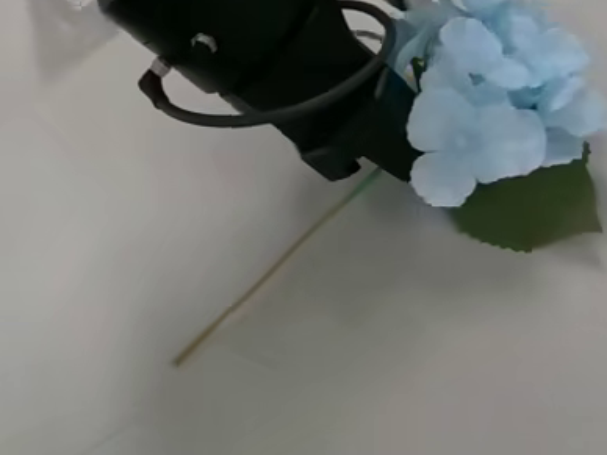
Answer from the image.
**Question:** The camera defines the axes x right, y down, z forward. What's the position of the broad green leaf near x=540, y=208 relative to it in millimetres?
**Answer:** [135, 0, 343]

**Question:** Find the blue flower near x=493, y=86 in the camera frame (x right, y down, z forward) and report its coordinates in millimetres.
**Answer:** [94, -59, 297]

